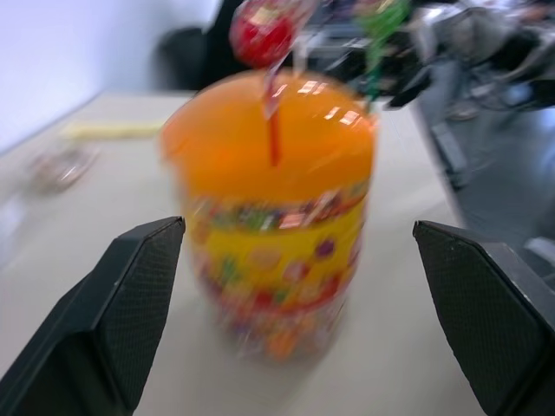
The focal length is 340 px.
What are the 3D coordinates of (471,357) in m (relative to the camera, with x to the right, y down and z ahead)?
(0.042, 0.032, 0.073)

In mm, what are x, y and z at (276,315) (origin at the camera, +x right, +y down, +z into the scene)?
(-1, 71, 228)

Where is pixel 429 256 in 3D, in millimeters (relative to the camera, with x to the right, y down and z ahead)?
(42, 13, 95)

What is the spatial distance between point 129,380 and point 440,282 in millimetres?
75

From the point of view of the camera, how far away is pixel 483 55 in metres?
0.39

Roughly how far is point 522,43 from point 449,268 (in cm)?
42.6

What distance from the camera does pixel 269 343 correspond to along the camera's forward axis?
0.26 metres

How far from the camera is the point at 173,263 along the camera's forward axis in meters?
0.09

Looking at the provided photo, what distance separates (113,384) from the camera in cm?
6.1

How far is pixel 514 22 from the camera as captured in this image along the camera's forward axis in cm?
37.6

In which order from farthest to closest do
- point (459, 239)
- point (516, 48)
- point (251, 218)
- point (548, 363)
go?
point (516, 48), point (251, 218), point (459, 239), point (548, 363)

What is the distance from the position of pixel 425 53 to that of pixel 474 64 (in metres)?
0.07

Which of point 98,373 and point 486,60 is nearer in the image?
point 98,373

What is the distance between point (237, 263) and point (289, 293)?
0.131ft

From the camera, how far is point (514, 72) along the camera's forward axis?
15.43 inches

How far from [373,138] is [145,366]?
0.524ft

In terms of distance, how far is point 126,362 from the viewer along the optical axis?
6.4 centimetres

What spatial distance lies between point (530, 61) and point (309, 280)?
1.259 feet

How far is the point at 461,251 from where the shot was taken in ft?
0.25

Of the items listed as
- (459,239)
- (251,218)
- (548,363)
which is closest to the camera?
(548,363)

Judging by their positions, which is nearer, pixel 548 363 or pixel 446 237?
pixel 548 363

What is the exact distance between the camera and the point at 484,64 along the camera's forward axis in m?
0.39

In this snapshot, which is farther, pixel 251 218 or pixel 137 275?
pixel 251 218
